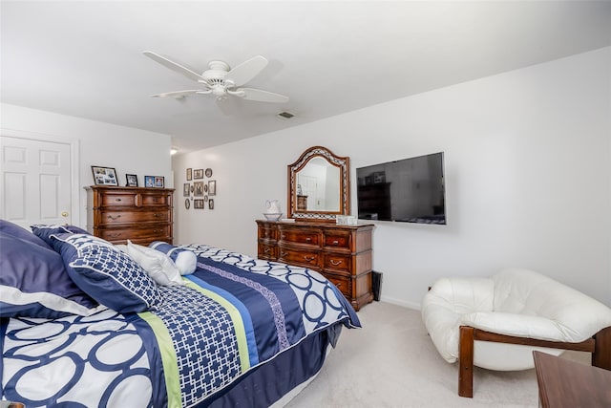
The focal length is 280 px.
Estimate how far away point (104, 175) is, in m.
4.141
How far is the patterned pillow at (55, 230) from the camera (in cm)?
179.8
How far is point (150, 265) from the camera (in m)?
1.701
